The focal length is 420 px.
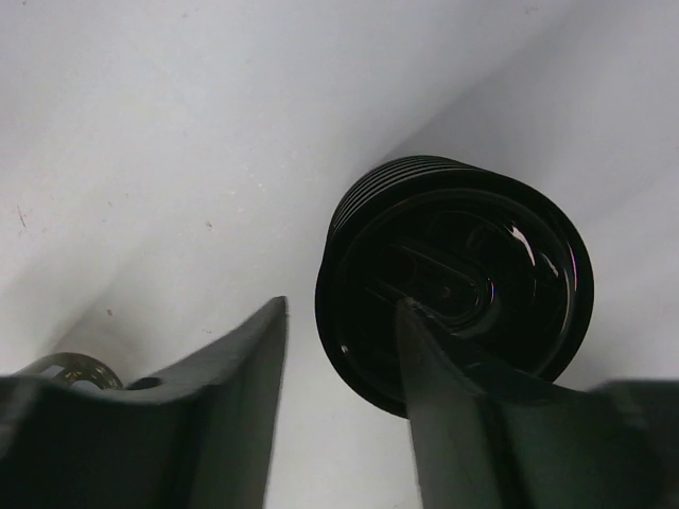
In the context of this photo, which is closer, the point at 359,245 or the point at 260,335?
the point at 260,335

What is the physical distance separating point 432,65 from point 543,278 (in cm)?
11.2

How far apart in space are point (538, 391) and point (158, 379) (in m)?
0.067

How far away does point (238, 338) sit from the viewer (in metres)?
0.102

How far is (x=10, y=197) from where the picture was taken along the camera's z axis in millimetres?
228

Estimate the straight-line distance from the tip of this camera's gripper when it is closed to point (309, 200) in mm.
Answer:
84

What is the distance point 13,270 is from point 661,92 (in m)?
0.357

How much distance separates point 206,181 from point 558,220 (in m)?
0.168

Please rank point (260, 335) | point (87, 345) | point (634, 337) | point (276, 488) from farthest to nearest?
point (276, 488) → point (87, 345) → point (634, 337) → point (260, 335)

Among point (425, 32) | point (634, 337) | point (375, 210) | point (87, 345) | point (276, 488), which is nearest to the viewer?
point (375, 210)

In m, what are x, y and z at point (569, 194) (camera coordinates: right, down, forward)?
(0.113, -0.031, 0.207)

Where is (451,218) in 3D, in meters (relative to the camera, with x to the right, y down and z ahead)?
(0.037, -0.013, 0.143)

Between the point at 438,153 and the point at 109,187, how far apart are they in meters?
0.175

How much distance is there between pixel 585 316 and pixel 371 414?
159mm

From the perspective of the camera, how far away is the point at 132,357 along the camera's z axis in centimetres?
25.8

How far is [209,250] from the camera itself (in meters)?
0.230

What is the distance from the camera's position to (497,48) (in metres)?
0.188

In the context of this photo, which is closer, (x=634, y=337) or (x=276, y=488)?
(x=634, y=337)

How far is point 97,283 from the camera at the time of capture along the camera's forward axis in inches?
9.53

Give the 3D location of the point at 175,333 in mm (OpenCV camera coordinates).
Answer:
(-102, 46, 250)

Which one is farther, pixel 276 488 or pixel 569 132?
pixel 276 488

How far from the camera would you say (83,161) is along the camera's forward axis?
0.218 metres

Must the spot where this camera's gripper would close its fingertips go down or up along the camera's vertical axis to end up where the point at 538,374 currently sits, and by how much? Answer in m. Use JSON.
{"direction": "down", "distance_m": 0.024}

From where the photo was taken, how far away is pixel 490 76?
0.630ft

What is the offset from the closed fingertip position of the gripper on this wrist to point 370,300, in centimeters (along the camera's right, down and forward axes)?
(1.1, -0.1, 0.4)

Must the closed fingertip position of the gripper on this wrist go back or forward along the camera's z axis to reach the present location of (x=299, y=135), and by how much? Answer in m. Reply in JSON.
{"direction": "forward", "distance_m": 0.057}

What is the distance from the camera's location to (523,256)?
0.469ft
